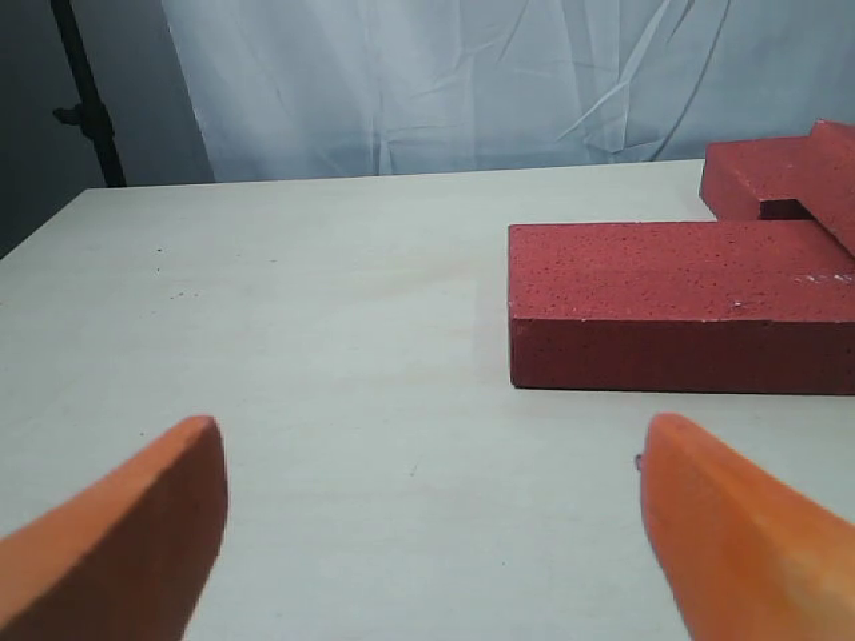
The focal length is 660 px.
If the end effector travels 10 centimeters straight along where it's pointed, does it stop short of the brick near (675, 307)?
yes

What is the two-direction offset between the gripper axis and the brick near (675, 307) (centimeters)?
right by 14.1; down by 7.0

